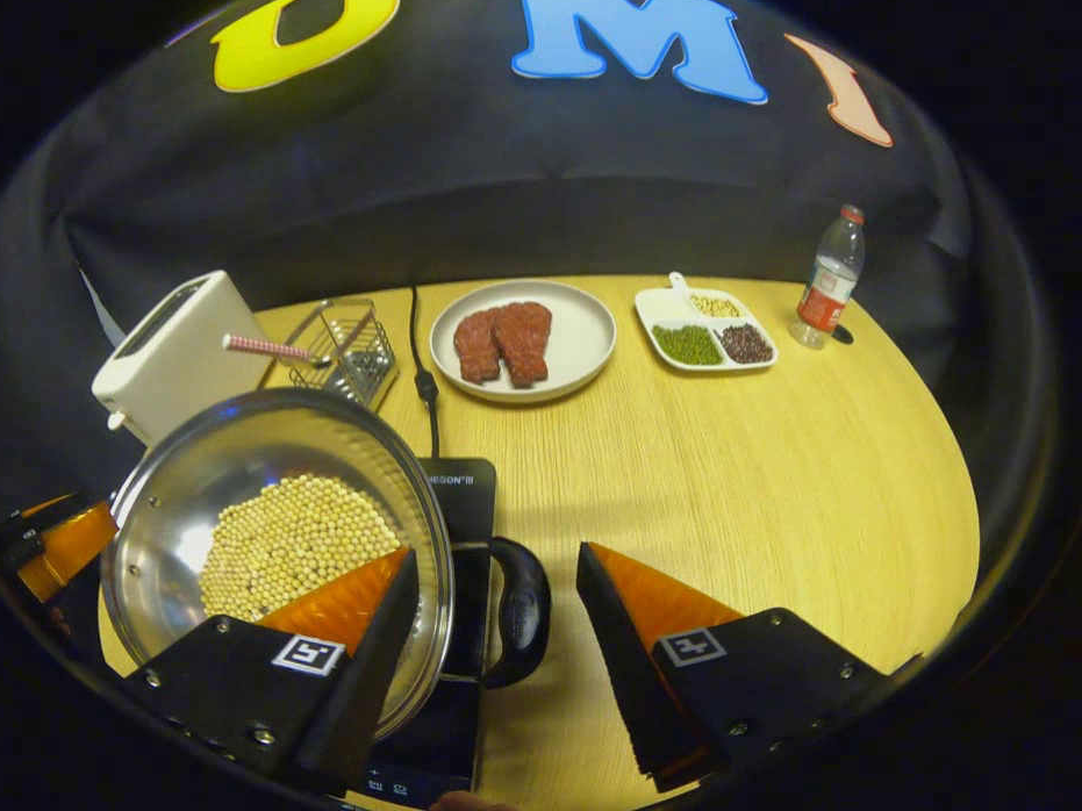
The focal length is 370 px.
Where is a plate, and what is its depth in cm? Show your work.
Location: (582, 327)
Endpoints: (429, 341), (614, 341)
Size in the image = 614 - 429 = 185 px
Actual size: about 20.7 cm
Distance = focal length * actual size / size in the image = 370 * 20.7 / 185 = 41.4 cm
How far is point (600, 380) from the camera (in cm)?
37.1
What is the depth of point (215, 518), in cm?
21.7
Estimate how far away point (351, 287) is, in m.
0.539
